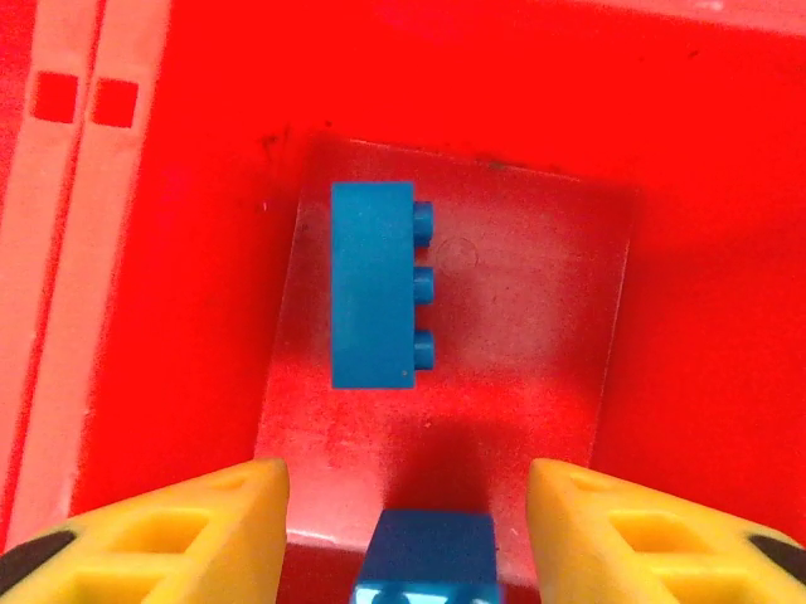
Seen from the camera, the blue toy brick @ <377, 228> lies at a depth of 11.3 cm.
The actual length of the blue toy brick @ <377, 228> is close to 4.7 cm.
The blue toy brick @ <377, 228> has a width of 2.4 cm.
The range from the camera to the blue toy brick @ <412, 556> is 11.5 cm.
